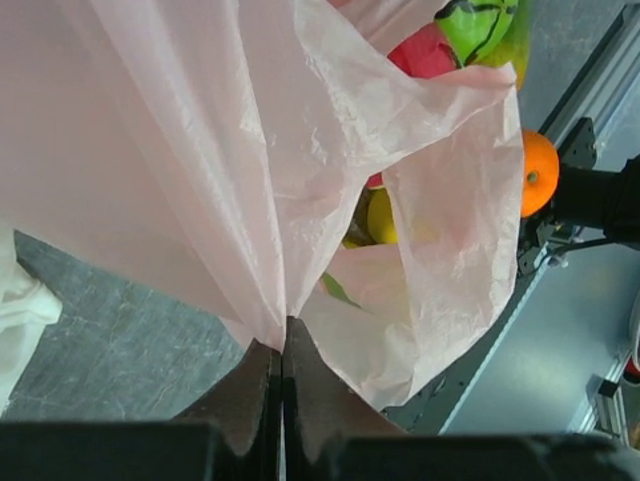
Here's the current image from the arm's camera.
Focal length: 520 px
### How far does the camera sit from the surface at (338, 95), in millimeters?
Looks like 157mm.

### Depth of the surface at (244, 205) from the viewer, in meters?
It's 0.135m away.

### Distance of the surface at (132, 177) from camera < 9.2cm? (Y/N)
N

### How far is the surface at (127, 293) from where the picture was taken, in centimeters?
It's roughly 27.8cm from the lens.

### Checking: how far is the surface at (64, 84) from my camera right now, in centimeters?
Maybe 15.1cm.

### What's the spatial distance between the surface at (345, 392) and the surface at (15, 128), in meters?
About 0.132m apart.

